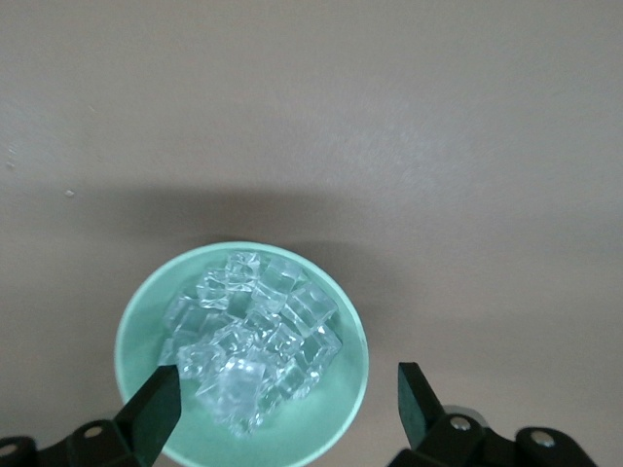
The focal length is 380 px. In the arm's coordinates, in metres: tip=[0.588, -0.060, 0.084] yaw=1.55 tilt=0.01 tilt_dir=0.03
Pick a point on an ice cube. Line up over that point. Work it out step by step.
Ice cube: pixel (274, 287)
Spot straight below the gripper: (294, 327)
Offset right in the picture ≈ -0.010 m
Offset up in the picture ≈ 0.024 m
Picture right, in the arm's axes = (cos(yaw), sin(yaw)) = (cos(1.55), sin(1.55)) = (0.021, 1.000)
Picture up, in the arm's axes = (-sin(yaw), cos(yaw)) = (-1.000, 0.021)
Move = offset right · picture right + offset up · picture up = -0.010 · (0.021, 1.000) + 0.024 · (-1.000, 0.021) = (-0.024, -0.009) m
Target = tip + move = (0.588, -0.060) + (-0.024, -0.009) = (0.564, -0.069) m
Distance to move = √((-0.024)² + (-0.009)²) = 0.026 m
Lined up before moving (within 0.02 m)? 0.026 ≥ 0.02, so no
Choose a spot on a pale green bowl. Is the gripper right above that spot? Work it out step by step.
Pale green bowl: pixel (295, 435)
Spot straight below the gripper: (294, 327)
Offset right in the picture ≈ 0.000 m
Offset up in the picture ≈ -0.063 m
Picture right, in the arm's axes = (cos(yaw), sin(yaw)) = (cos(1.55), sin(1.55)) = (0.021, 1.000)
Picture up, in the arm's axes = (-sin(yaw), cos(yaw)) = (-1.000, 0.021)
Move = offset right · picture right + offset up · picture up = 0.000 · (0.021, 1.000) + (-0.063) · (-1.000, 0.021) = (0.063, -0.001) m
Target = tip + move = (0.588, -0.060) + (0.063, -0.001) = (0.651, -0.061) m
Distance to move = √(0.063² + (-0.001)²) = 0.063 m
Lined up (within 0.02 m)? 0.063 ≥ 0.02, so no
